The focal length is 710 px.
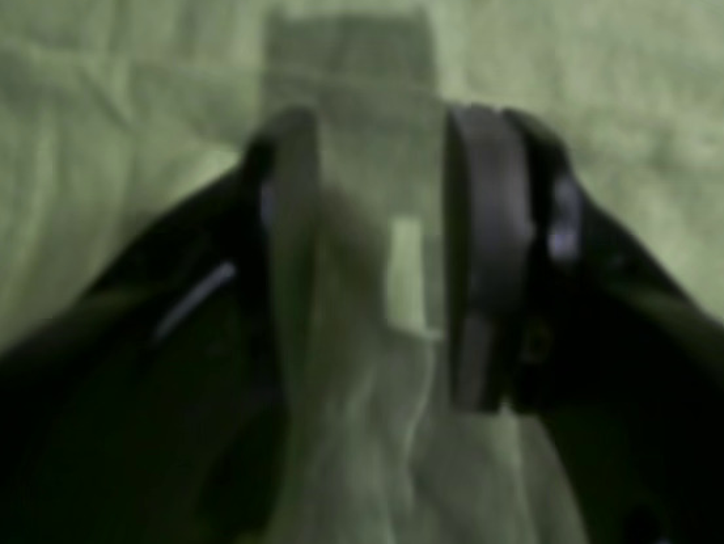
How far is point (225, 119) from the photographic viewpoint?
6.29 inches

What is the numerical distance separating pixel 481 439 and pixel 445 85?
0.234 ft

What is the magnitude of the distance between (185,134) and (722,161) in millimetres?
114

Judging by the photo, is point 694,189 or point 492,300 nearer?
point 492,300

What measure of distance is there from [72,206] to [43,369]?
0.357 feet

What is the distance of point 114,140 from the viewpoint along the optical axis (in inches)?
6.55

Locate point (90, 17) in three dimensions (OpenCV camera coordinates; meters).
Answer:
(-0.065, -0.061, 0.170)

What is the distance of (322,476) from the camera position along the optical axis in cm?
13.7

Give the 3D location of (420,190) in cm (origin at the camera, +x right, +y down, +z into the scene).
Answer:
(1.2, -1.6, 13.9)

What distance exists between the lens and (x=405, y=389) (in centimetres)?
13.6

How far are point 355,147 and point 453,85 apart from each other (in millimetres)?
24

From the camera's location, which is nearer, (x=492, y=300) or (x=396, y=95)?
(x=492, y=300)

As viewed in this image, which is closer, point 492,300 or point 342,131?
point 492,300

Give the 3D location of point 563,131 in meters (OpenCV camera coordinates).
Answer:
(0.041, -0.028, 0.139)

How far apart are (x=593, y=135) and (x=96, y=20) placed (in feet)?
0.390

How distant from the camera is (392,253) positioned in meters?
0.140

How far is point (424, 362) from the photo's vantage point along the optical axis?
13.6 cm

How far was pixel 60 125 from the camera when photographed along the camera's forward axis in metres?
0.170

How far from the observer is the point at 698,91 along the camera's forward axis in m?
0.133

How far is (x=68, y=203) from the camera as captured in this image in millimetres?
169

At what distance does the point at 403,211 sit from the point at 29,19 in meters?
0.109
